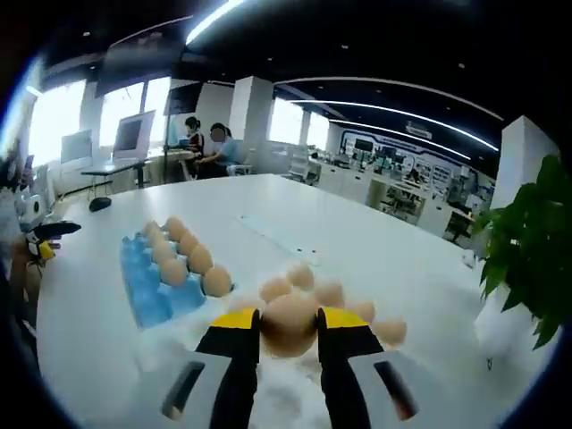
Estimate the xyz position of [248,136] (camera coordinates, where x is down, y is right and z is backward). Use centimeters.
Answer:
(-200.2, -95.6, -405.6)

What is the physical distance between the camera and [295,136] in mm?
5807

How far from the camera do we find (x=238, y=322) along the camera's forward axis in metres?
0.09

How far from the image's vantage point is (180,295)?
0.669 ft

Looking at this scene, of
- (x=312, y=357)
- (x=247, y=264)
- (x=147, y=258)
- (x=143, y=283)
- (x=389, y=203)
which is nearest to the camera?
(x=312, y=357)

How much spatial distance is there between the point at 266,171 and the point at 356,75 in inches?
112.60

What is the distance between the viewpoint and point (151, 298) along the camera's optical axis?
18.0cm

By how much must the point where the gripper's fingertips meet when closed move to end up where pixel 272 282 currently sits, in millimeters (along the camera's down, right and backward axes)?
(26, -33, -111)

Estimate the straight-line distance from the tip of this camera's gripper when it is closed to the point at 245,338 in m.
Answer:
0.06

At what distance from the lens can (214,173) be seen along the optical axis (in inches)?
89.26

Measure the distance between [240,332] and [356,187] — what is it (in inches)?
103.48

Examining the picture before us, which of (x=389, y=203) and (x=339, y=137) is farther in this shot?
(x=339, y=137)

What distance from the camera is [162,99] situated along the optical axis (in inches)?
115.01

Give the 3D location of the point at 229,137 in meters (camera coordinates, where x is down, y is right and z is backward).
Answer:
(-1.107, -0.781, -2.223)

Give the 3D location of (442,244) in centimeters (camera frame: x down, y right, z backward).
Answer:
(9.8, 65.0, -59.6)

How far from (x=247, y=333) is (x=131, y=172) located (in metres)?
2.36

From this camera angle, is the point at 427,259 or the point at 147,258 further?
the point at 427,259

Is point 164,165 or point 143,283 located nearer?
point 143,283

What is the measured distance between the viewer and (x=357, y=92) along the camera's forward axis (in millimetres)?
3540

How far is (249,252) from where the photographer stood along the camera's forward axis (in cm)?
38.0

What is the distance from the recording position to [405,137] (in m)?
4.60

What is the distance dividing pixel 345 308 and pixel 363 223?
0.48m

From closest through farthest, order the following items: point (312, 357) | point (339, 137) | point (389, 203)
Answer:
point (312, 357) → point (389, 203) → point (339, 137)

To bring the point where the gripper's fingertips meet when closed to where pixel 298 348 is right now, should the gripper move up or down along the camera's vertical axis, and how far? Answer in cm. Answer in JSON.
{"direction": "down", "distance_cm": 2.1}

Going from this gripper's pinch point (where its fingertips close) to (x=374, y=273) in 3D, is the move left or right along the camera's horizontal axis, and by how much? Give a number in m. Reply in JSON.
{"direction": "right", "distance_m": 0.175}

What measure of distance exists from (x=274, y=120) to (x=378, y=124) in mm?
3278

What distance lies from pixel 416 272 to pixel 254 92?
462.4 centimetres
